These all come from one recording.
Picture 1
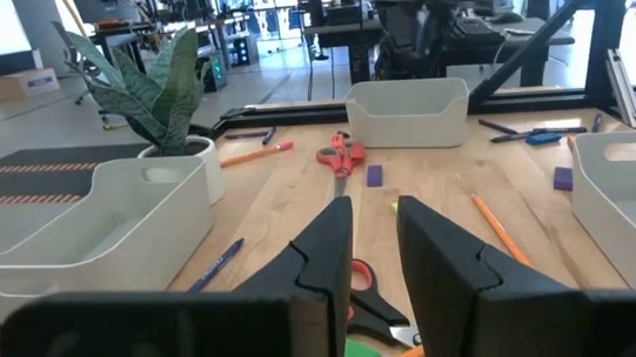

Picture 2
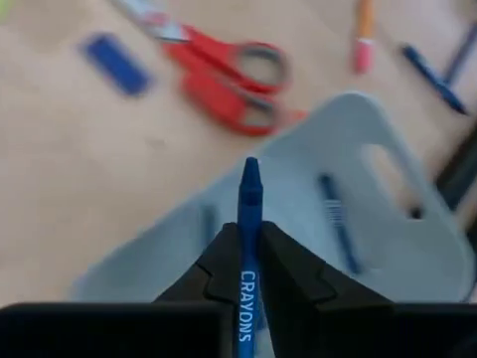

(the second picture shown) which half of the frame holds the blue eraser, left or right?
left
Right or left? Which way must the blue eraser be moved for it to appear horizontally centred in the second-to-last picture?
left
